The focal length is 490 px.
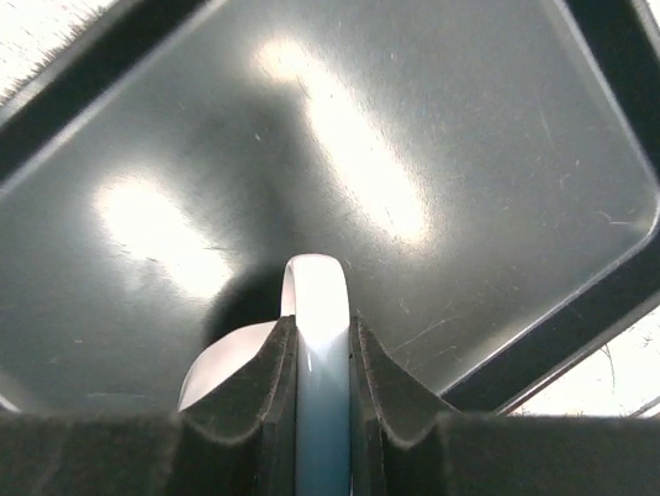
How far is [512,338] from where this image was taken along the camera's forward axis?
0.812ft

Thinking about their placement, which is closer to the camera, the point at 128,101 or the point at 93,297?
the point at 128,101

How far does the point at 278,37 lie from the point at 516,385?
19.3 centimetres

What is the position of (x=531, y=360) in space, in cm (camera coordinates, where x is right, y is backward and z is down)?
(10.0, -23.8, 5.6)

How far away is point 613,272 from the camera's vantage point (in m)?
0.241

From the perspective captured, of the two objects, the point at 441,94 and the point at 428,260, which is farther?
the point at 428,260

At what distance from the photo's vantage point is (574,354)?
0.748 feet

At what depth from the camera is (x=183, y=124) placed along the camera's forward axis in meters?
0.203

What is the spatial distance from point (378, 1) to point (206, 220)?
4.55 inches

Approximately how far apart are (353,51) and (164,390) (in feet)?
0.588

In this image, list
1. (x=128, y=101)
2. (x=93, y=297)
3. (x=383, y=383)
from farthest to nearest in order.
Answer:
(x=93, y=297) → (x=128, y=101) → (x=383, y=383)

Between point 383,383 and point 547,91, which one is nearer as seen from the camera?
point 383,383

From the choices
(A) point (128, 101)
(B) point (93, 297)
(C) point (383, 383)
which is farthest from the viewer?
(B) point (93, 297)

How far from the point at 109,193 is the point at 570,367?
0.225 meters

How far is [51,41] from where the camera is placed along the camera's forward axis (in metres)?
0.190

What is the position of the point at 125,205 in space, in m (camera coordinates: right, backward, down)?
(-0.088, -0.209, -0.018)

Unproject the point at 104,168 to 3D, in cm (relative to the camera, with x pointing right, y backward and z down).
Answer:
(-9.5, -20.4, -3.3)

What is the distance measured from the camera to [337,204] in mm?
219

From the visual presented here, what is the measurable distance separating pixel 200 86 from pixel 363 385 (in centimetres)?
15.4

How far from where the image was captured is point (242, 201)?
214mm

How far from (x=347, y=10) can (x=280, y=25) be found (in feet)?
0.090

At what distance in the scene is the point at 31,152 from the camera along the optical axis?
0.196 metres

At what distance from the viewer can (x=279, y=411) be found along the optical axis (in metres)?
0.076
